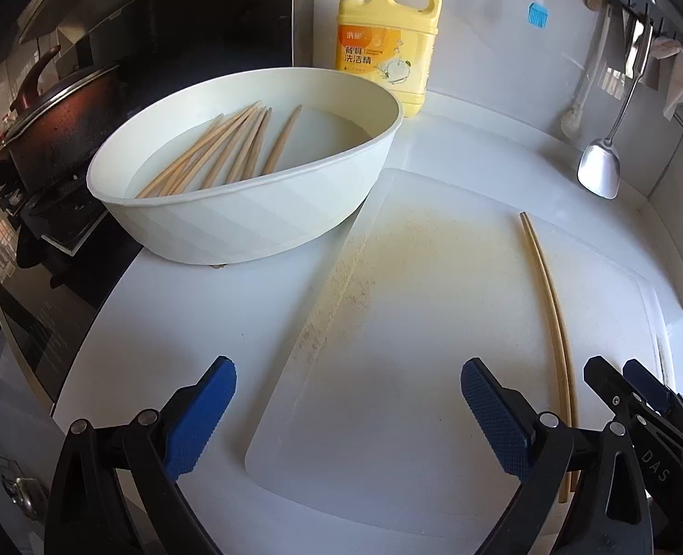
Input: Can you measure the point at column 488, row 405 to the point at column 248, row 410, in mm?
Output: 119 mm
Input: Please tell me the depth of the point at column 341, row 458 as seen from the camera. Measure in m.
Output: 0.117 m
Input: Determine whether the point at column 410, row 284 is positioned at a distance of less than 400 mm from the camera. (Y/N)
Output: Y
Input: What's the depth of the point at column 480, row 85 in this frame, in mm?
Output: 344 mm
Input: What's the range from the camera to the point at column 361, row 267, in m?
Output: 0.185 m
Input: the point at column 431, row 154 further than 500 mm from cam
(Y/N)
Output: N
